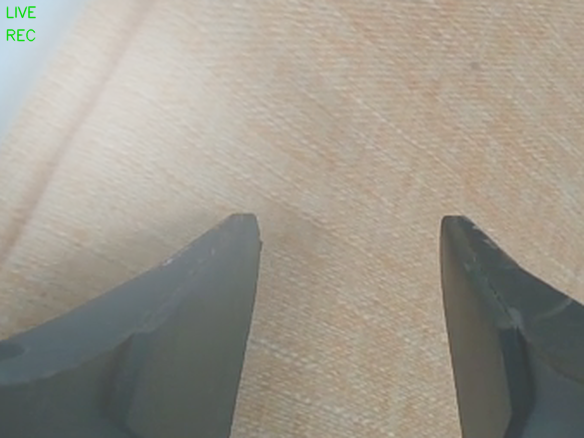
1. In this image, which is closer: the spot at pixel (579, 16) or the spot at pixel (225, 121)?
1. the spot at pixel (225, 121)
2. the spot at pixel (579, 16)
1. the spot at pixel (225, 121)
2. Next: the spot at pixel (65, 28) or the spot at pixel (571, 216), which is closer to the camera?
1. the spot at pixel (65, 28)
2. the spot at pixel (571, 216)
1. the spot at pixel (65, 28)
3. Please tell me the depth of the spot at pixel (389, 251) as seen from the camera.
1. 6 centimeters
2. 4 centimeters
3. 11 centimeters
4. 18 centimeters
4. 18 centimeters
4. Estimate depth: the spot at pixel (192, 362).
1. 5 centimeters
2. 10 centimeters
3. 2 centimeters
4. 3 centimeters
2. 10 centimeters
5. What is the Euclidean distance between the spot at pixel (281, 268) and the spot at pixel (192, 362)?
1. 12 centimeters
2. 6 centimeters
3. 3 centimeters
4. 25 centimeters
2. 6 centimeters
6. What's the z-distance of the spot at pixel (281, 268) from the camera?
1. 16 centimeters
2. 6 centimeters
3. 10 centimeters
1. 16 centimeters
